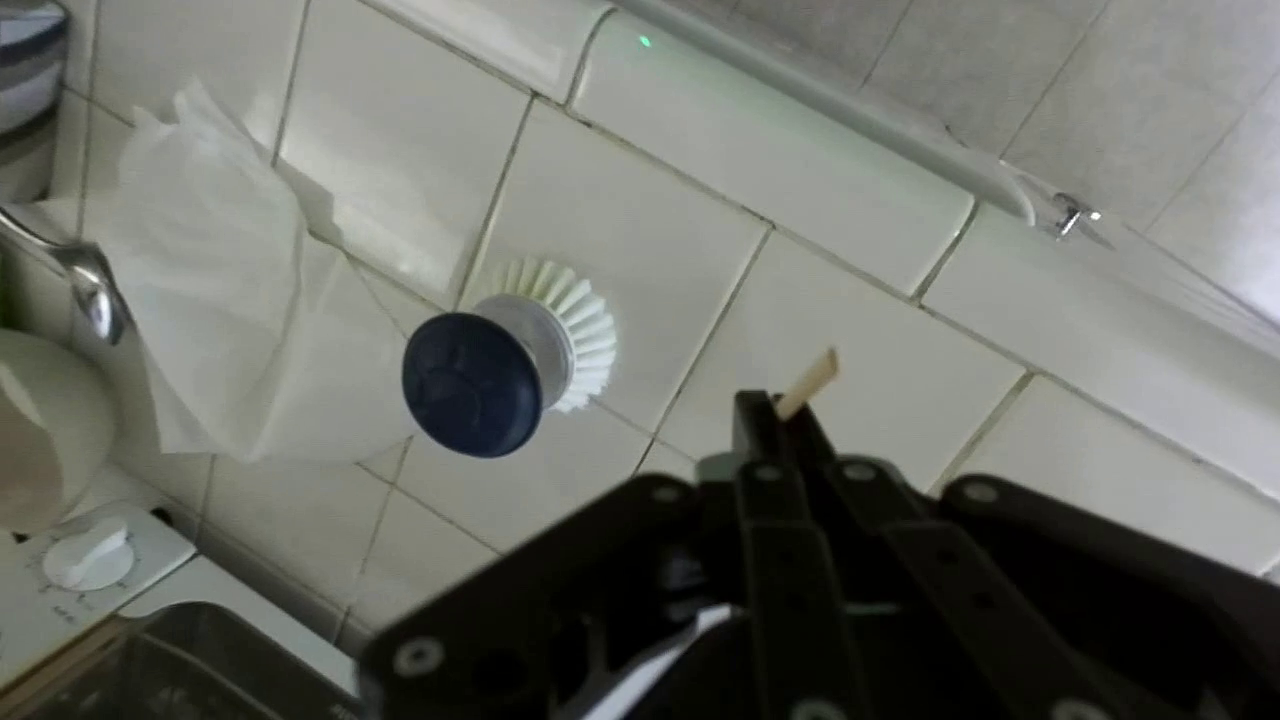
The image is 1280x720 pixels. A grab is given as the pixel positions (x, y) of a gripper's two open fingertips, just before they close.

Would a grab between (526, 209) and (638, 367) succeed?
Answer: No

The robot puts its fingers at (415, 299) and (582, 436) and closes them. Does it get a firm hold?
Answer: Yes

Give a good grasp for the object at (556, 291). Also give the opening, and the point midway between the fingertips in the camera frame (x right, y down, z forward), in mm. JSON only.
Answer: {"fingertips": [[448, 277], [564, 444]], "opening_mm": 82, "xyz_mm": [-54, 0, 296]}

